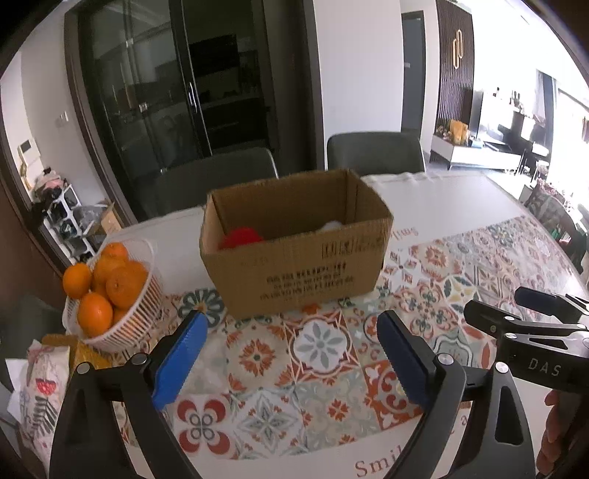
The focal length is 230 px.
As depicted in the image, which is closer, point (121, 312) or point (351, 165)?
point (121, 312)

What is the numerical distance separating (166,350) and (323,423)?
9.76 inches

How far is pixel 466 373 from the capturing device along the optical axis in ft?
0.18

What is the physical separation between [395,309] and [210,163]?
56.8 cm

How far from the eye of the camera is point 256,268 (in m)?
0.26

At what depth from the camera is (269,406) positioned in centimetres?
24.6

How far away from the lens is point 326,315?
338mm

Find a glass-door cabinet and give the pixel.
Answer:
[177,92]

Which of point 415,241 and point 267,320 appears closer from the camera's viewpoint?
point 267,320

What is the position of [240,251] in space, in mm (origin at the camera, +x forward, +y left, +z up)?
(240, 55, -1)

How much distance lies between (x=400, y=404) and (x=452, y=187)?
0.66 m

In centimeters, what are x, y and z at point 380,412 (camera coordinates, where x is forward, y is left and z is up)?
(22.2, -11.5, -21.1)

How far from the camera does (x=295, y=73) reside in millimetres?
1166

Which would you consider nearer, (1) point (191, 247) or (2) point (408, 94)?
(1) point (191, 247)

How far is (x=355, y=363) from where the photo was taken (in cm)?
27.9

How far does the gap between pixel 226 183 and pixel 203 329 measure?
0.55 m

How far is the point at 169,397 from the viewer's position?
66 millimetres

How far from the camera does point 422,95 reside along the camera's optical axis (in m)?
2.02
